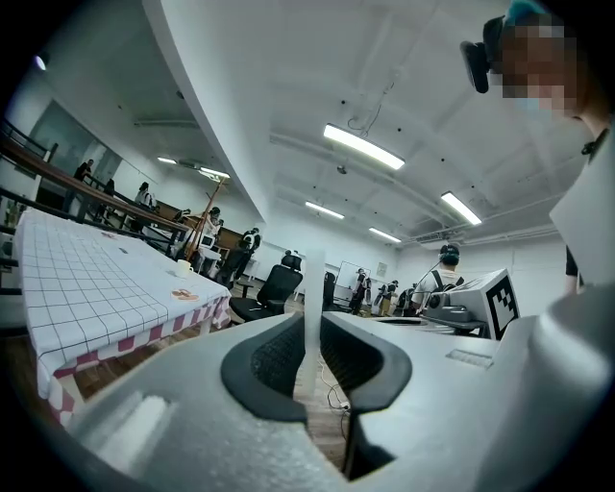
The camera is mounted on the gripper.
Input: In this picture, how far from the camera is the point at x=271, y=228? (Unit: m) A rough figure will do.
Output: 5.09
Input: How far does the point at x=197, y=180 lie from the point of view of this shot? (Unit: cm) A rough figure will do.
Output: 469
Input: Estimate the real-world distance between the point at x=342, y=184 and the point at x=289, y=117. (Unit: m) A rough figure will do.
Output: 2.11
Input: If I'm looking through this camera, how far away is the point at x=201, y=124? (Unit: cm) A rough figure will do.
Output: 115
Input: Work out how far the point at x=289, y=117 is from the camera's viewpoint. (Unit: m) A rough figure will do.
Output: 2.26
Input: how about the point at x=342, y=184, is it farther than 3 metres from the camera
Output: Yep
